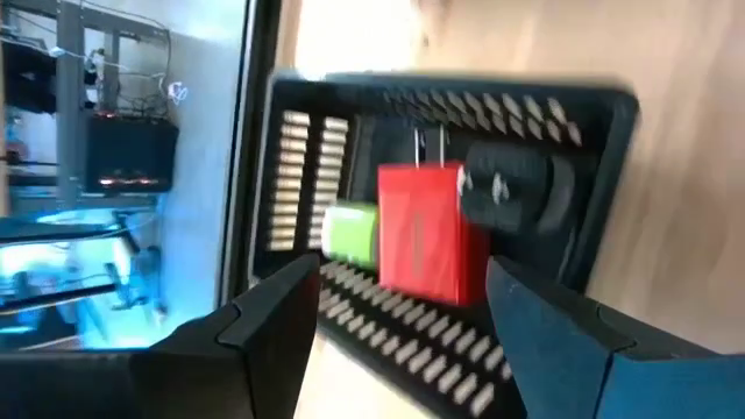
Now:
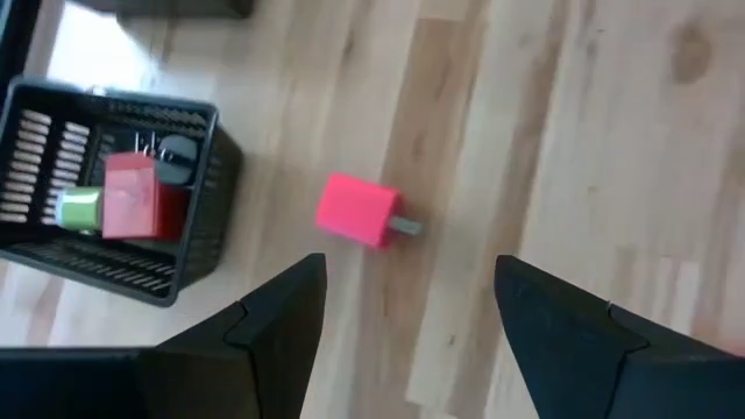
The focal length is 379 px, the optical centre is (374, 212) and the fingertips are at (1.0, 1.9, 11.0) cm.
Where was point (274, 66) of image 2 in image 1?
out of view
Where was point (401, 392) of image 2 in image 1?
out of view
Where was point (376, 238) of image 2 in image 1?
out of view
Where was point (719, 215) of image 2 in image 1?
out of view
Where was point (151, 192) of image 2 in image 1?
[453, 233]
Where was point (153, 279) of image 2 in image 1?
[459, 377]
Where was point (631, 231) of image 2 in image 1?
out of view
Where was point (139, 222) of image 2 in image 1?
[434, 274]
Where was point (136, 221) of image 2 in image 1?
[430, 272]
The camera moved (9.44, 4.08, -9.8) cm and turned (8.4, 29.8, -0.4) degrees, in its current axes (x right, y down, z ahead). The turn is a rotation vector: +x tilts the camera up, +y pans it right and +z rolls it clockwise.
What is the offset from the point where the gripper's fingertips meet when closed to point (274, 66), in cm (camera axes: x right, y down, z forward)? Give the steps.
In image 1: out of view, so can't triangulate
Estimated depth ≈ 26.1 cm
Right of the camera = (x − centre x) × depth / focal length = (274 − 374) × 26.1 / 379 = -6.9 cm
Down from the camera = (y − centre y) × depth / focal length = (66 − 212) × 26.1 / 379 = -10.1 cm
Offset = (right, down, depth) − fingertips = (-6.9, -10.1, 26.1) − (1.0, 1.9, 11.0) = (-7.9, -12.0, 15.1) cm
Between the fingers? no
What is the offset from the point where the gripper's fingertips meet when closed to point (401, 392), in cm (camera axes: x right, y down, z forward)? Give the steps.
In image 1: out of view, so can't triangulate
Estimated depth ≈ 22.1 cm
Right of the camera = (x − centre x) × depth / focal length = (401 − 374) × 22.1 / 379 = 1.6 cm
Down from the camera = (y − centre y) × depth / focal length = (392 − 212) × 22.1 / 379 = 10.5 cm
Offset = (right, down, depth) − fingertips = (1.6, 10.5, 22.1) − (1.0, 1.9, 11.0) = (0.6, 8.6, 11.1) cm
Between the fingers? no
